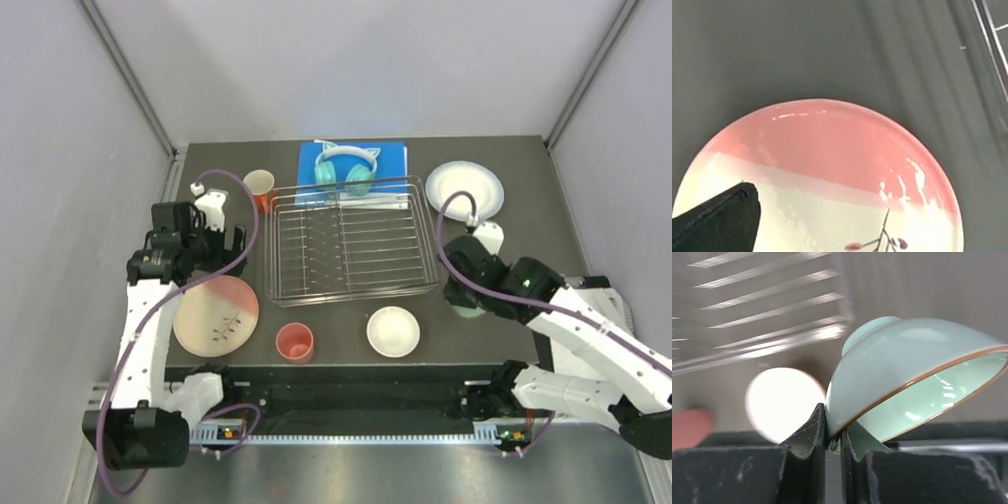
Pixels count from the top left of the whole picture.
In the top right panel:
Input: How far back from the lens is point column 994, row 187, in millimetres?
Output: 320 millimetres
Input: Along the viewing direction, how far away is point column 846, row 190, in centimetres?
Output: 32.3 centimetres
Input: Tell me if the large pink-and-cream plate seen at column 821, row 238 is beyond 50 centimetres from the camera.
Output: Nope
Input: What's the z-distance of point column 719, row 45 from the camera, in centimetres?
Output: 32.8 centimetres
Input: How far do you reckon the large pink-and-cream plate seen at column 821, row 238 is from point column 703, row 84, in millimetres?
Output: 139 millimetres
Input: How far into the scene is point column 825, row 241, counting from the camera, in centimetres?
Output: 32.8 centimetres
